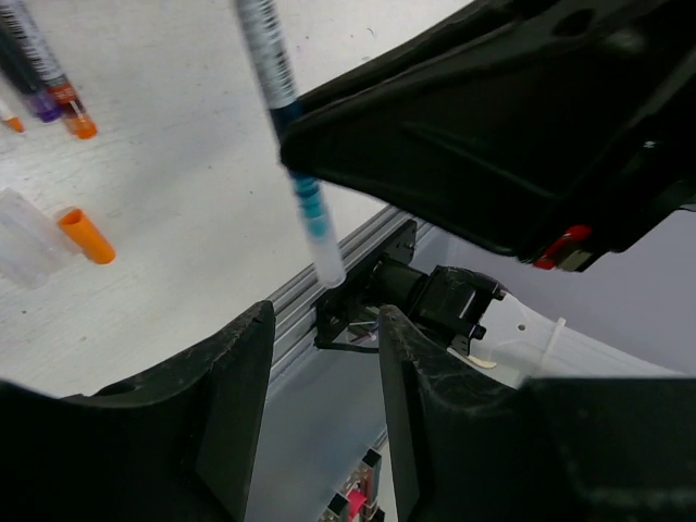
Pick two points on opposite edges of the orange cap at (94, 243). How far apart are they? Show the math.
Actual span ≈ 3.1 cm
Edge pixels: (66, 214), (110, 260)
Span in pixels = √((110 - 66)² + (260 - 214)²) = 64 px
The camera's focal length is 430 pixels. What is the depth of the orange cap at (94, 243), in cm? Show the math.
Distance = focal length × actual span / span in pixels = 430 × 3.1 / 64 = 20.8 cm
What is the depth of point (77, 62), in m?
0.189
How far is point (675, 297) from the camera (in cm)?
58.0
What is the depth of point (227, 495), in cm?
9.9
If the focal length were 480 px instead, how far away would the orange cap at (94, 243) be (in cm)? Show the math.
Distance = focal length × actual span / span in pixels = 480 × 3.1 / 64 = 23.2 cm
